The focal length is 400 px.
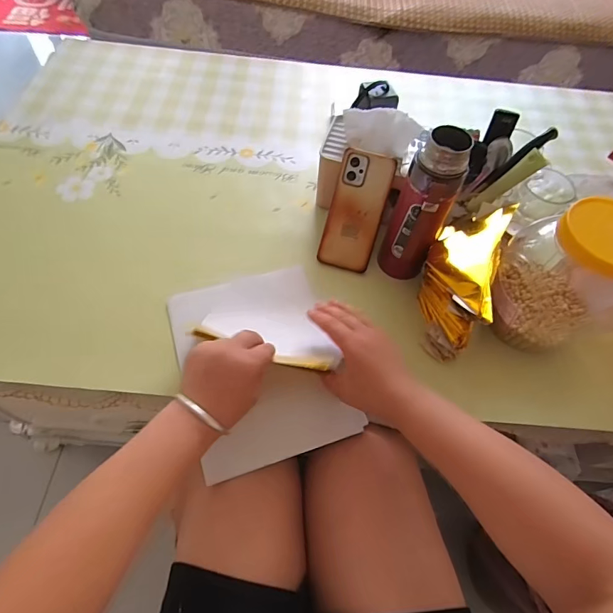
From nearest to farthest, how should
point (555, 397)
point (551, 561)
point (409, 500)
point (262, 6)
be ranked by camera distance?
point (551, 561) → point (409, 500) → point (555, 397) → point (262, 6)

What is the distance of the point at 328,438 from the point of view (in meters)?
0.478

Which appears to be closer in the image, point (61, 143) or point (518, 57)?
point (61, 143)

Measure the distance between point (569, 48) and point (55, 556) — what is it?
163.7 centimetres

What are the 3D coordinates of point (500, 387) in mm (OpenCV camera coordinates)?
(270, 112, 563)

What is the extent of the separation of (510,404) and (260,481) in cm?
35.5

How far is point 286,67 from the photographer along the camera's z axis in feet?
2.926

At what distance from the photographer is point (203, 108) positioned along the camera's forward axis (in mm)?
782

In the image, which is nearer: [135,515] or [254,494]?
[135,515]

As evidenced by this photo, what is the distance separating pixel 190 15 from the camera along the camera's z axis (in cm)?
120.3

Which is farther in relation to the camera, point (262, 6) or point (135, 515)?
point (262, 6)

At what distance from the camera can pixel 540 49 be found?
3.945ft

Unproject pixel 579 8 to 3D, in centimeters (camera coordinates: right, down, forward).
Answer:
(83.9, -91.5, 124.2)

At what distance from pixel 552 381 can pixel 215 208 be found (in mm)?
559

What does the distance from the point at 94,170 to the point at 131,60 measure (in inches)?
13.51

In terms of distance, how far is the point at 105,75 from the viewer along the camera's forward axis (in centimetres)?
82.0

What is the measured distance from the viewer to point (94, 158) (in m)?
0.696

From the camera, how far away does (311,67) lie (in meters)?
0.913

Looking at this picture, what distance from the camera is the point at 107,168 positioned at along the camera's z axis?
27.04 inches

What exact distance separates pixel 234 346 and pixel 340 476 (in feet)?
0.678

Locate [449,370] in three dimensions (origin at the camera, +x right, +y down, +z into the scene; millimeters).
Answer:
(203, 92, 576)

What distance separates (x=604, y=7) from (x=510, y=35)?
315 mm

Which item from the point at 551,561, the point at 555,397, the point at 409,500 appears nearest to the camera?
the point at 551,561
